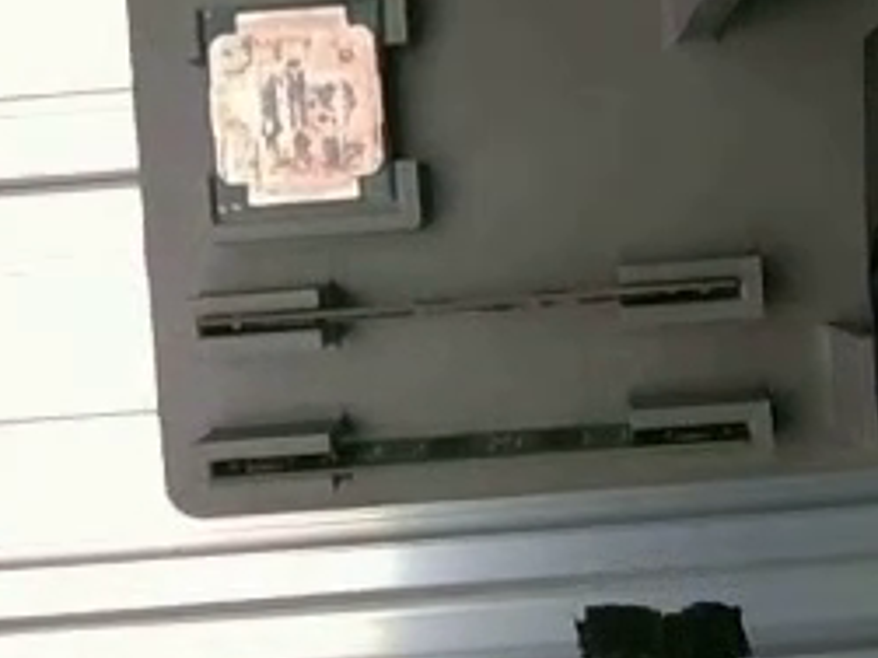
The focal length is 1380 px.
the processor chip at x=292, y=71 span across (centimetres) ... 4.3
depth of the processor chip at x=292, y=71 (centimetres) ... 34.8
